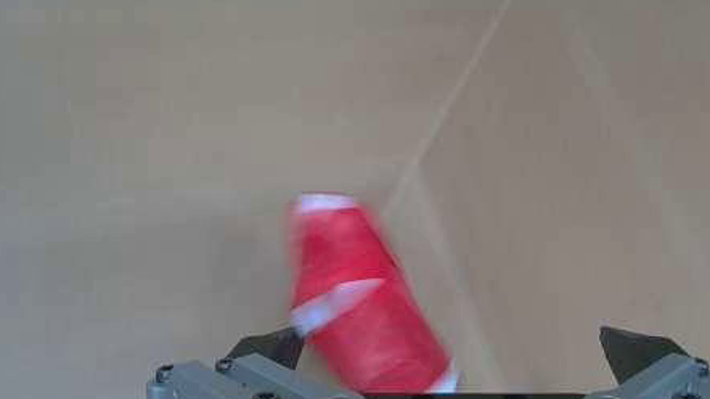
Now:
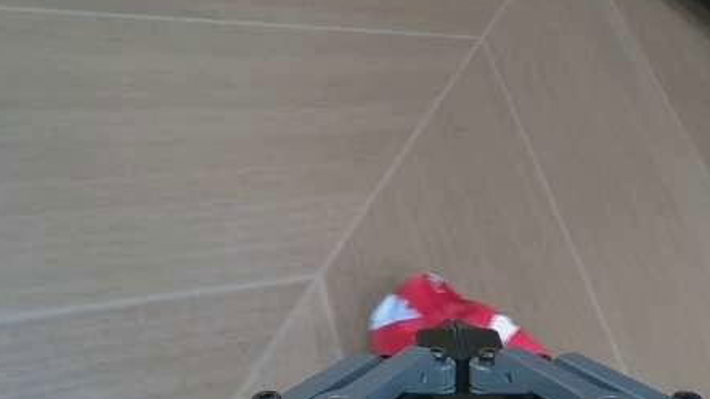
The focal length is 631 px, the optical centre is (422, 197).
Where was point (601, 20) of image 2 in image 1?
out of view
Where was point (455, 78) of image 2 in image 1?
out of view
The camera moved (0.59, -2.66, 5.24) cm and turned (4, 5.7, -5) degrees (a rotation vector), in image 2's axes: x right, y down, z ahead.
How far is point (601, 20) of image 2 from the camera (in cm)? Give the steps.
Same point in image 1: out of view, so can't triangulate
Estimated depth ≈ 46.6 cm
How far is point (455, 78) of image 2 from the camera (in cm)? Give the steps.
Same point in image 1: out of view, so can't triangulate
Estimated depth ≈ 37.0 cm
